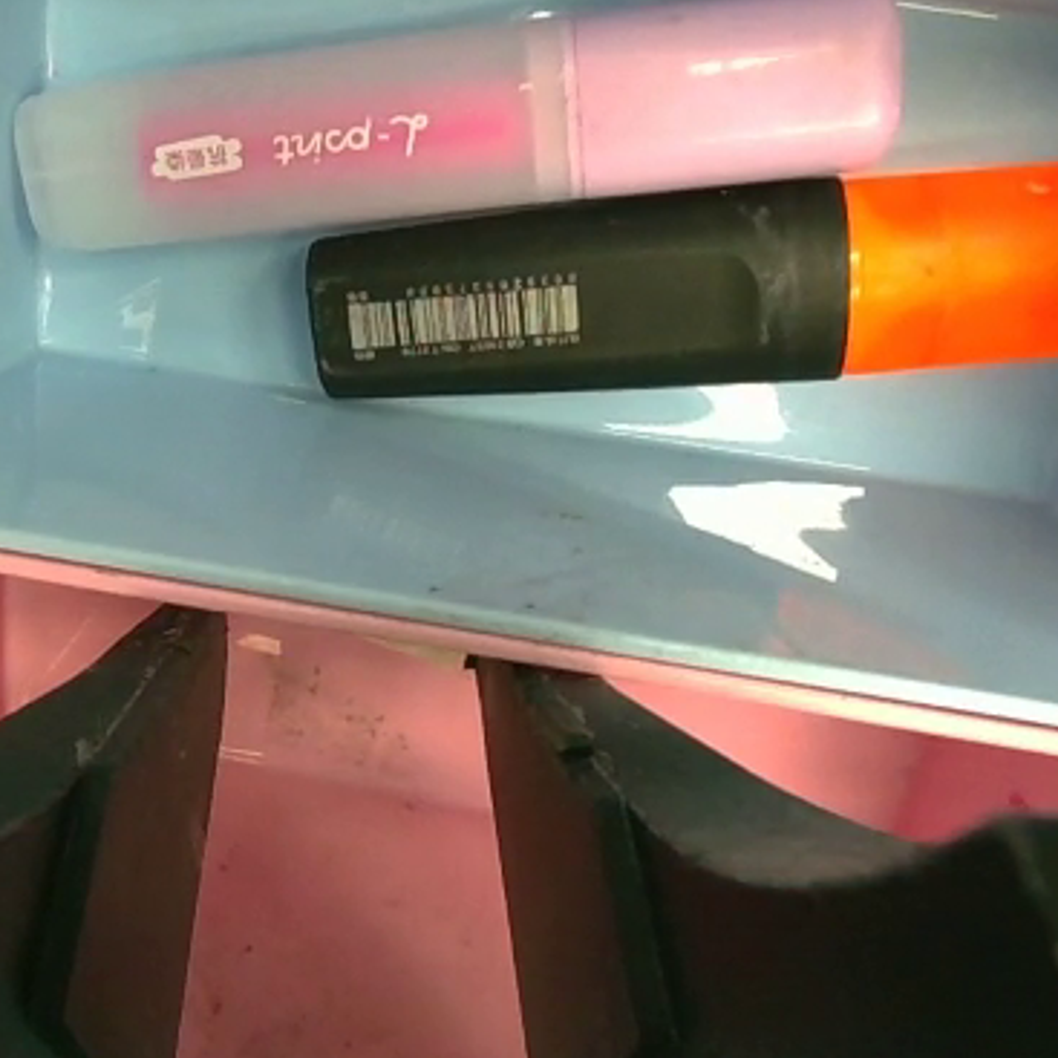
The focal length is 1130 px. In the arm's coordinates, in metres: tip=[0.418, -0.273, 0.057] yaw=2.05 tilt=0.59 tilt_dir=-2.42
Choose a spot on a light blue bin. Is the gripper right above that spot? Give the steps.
Light blue bin: at (1013, 543)
Going straight down, the gripper lands at: (390, 535)
Error right in the picture ~ 0.088 m
Error up in the picture ~ 0.012 m
Picture right, in the arm's axes = (cos(yaw), sin(yaw)) = (cos(2.05), sin(2.05)) = (-0.461, 0.887)
Picture up, in the arm's axes = (-sin(yaw), cos(yaw)) = (-0.887, -0.461)
Move = error right * picture right + error up * picture up = 0.088 * (-0.461, 0.887) + 0.012 * (-0.887, -0.461) = (-0.051, 0.073) m
Target = tip + move = (0.418, -0.273) + (-0.051, 0.073) = (0.367, -0.200) m
Length of the move = sqrt((-0.051)**2 + 0.073**2) = 0.089 m
Lined up (within 0.02 m)? 0.089 >= 0.02, so no
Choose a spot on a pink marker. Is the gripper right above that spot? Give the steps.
Pink marker: at (756, 85)
Going straight down, the gripper lands at: (390, 535)
Error right in the picture ~ 0.048 m
Error up in the picture ~ 0.070 m
Picture right, in the arm's axes = (cos(yaw), sin(yaw)) = (cos(2.05), sin(2.05)) = (-0.461, 0.887)
Picture up, in the arm's axes = (-sin(yaw), cos(yaw)) = (-0.887, -0.461)
Move = error right * picture right + error up * picture up = 0.048 * (-0.461, 0.887) + 0.070 * (-0.887, -0.461) = (-0.084, 0.010) m
Target = tip + move = (0.418, -0.273) + (-0.084, 0.010) = (0.334, -0.263) m
Length of the move = sqrt((-0.084)**2 + 0.010**2) = 0.085 m
Lined up (within 0.02 m)? 0.085 >= 0.02, so no
